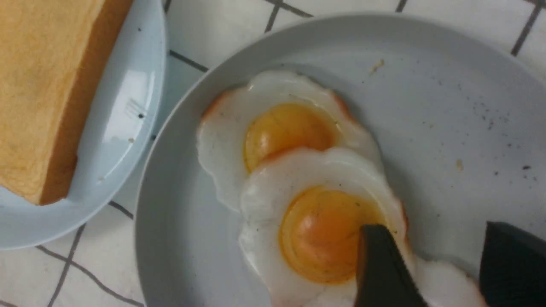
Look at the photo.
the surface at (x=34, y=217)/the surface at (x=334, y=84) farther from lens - The surface at (x=34, y=217)
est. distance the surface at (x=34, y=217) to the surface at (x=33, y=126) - 0.050 m
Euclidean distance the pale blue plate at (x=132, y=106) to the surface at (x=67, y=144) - 0.036 m
